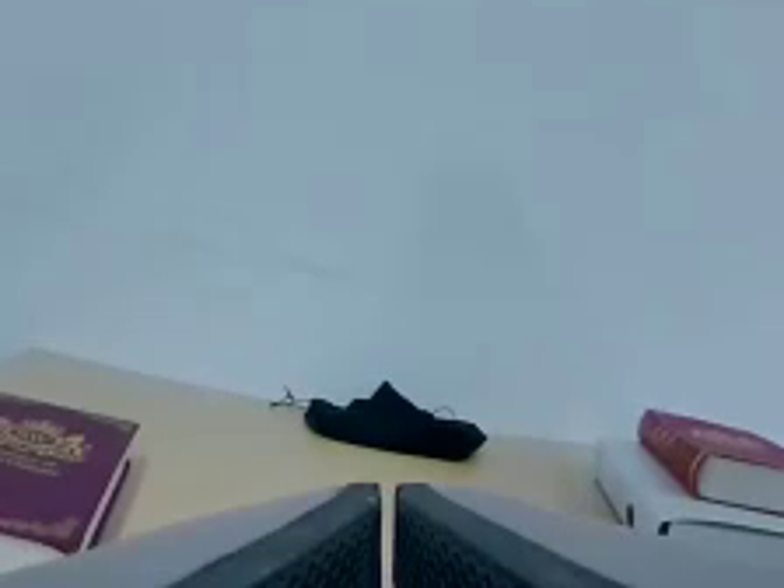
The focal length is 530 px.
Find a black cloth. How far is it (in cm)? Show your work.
Position in the image: (383, 421)
Edge pixels: (311, 401), (483, 436)
Apparent size = sqrt((483 - 311)^2 + (436 - 401)^2) = 176 px
Actual size: about 25.4 cm
Distance from the camera = focal length * actual size / apparent size = 530 * 25.4 / 176 = 76.5 cm
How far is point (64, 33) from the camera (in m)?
0.77
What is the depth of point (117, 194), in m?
0.77
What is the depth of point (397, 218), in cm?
84.8
